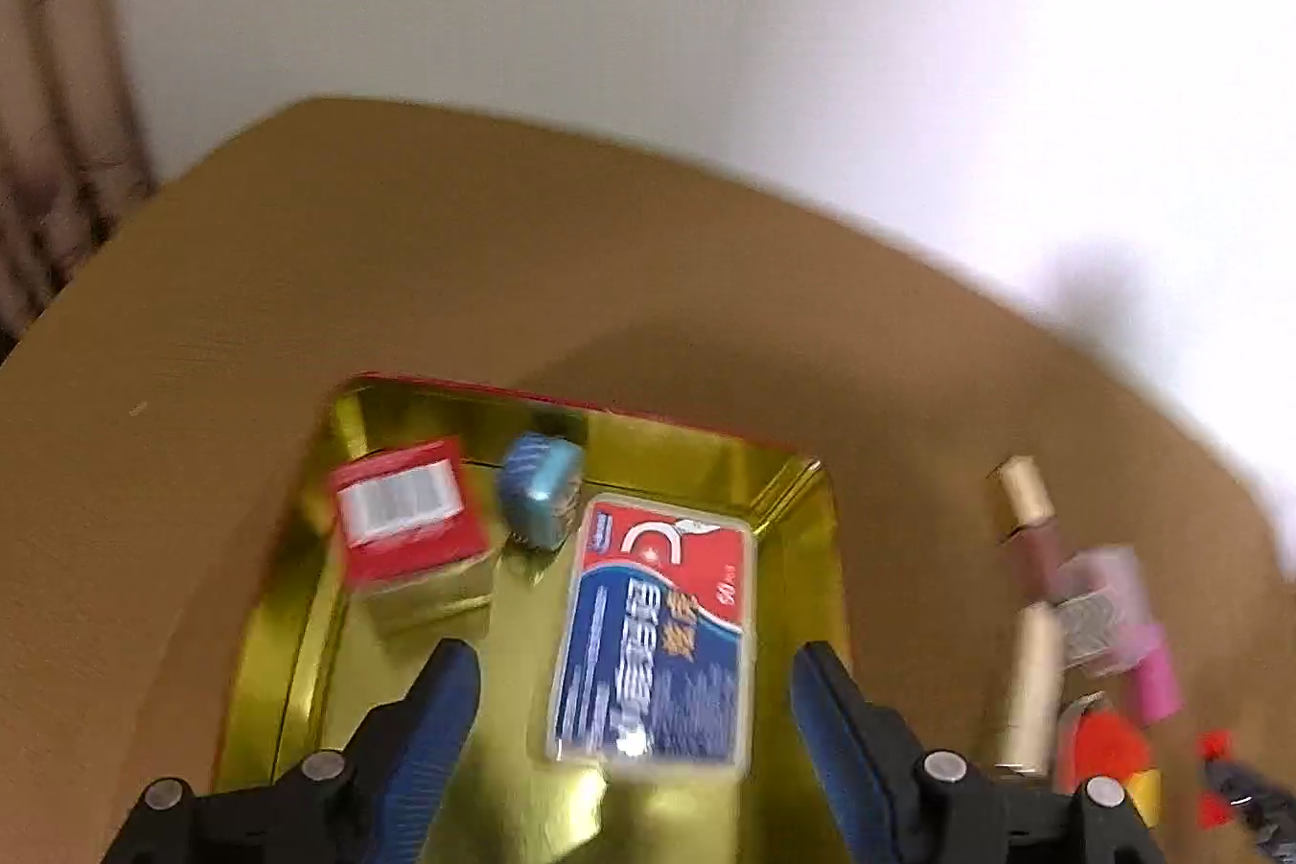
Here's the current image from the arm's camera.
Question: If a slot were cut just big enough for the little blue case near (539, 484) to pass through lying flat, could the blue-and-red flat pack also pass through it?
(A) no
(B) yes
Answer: A

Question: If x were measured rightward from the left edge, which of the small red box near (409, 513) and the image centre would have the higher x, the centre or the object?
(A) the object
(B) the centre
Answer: B

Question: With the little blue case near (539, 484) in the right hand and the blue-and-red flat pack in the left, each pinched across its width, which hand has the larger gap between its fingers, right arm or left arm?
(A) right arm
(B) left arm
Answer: B

